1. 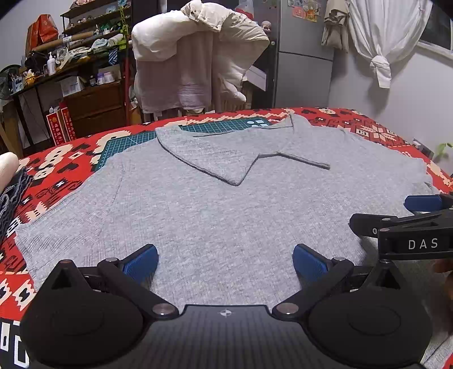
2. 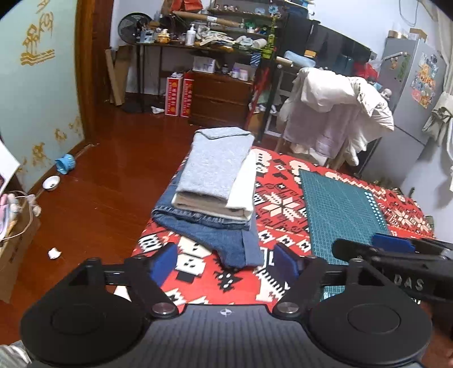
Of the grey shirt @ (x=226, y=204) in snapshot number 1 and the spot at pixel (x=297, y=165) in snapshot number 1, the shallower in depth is the grey shirt @ (x=226, y=204) in snapshot number 1.
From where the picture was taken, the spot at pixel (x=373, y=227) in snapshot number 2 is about 47.3 cm away.
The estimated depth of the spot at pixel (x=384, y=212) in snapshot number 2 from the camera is 53.6 cm.
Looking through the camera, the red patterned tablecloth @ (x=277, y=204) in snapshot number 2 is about 47.3 cm away.
